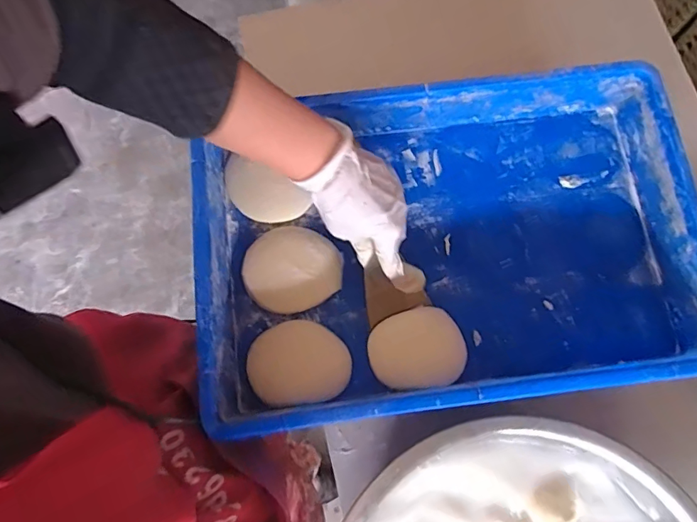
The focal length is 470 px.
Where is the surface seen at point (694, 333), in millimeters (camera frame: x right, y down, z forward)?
(333, 70, 437)

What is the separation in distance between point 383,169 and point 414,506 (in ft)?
1.09

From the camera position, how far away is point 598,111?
20.25 inches

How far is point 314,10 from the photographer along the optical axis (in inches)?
27.62

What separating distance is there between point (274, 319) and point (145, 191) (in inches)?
45.48

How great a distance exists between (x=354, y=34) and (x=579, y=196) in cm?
43.8

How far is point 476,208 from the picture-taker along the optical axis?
19.69 inches

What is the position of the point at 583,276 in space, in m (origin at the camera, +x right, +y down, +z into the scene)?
(0.243, 0.016, 0.474)

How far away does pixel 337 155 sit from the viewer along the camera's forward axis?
0.36m

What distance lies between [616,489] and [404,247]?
0.33 metres

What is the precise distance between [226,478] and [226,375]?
0.09 metres

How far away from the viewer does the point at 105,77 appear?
27.5cm

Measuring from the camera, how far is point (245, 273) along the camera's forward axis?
468mm

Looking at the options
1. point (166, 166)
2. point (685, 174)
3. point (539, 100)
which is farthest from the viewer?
point (166, 166)

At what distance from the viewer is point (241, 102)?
32.3 centimetres

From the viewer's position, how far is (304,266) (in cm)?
46.4

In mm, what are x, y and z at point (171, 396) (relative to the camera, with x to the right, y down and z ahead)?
(-154, 118, 412)

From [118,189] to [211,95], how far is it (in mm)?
1325

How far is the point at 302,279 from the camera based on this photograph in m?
0.46

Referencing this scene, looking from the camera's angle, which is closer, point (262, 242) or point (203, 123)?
point (203, 123)

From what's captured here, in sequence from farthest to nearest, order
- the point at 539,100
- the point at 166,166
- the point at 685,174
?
the point at 166,166 → the point at 539,100 → the point at 685,174

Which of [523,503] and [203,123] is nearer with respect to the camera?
[203,123]

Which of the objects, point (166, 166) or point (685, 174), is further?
point (166, 166)
